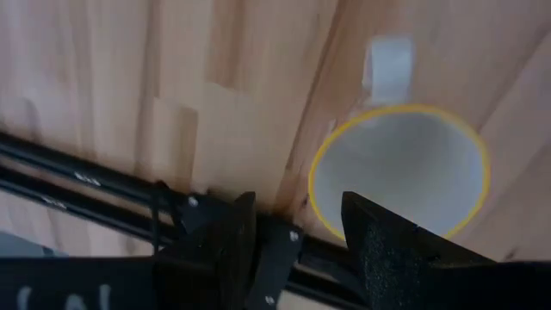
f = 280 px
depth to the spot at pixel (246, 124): 25.9 cm
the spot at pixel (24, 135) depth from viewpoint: 32.2 cm
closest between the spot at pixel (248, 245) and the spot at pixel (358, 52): the spot at pixel (248, 245)
